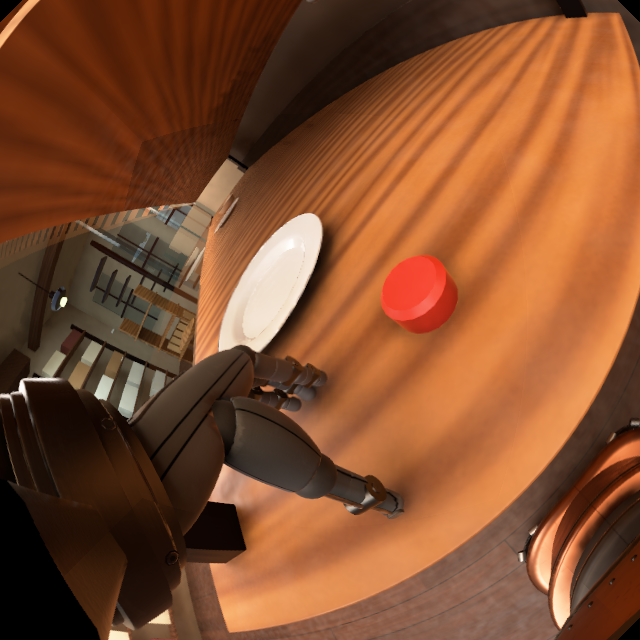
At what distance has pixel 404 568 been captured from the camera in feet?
0.269

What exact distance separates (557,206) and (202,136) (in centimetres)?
137.2

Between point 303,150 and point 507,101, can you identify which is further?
point 303,150

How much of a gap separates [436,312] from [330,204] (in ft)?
0.846

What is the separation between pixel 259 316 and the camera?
1.059 feet

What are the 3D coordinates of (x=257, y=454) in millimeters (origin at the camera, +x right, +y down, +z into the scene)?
(-19, 40, 70)

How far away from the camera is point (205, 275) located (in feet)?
3.121

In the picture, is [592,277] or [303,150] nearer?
[592,277]

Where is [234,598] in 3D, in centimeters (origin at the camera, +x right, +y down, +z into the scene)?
(-7.8, 25.4, 13.3)

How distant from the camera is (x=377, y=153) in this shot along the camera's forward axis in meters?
0.303

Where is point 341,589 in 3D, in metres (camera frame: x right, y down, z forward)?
(0.012, 0.154, 0.093)

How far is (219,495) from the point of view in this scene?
22.4 cm

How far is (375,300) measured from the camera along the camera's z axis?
7.38 inches

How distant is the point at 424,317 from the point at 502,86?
1.021 ft

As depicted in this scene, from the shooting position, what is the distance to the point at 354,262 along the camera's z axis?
0.229 metres

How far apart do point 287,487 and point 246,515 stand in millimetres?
165

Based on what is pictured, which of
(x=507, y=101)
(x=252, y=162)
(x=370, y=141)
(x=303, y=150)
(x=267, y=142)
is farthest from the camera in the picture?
(x=252, y=162)

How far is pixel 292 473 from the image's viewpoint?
0.243ft

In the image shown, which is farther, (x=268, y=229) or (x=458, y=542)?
(x=268, y=229)

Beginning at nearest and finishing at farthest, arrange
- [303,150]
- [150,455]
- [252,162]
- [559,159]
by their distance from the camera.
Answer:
[150,455] < [559,159] < [303,150] < [252,162]

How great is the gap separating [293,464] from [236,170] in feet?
17.577

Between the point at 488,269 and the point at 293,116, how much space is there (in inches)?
69.91

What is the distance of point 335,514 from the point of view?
12.7 centimetres
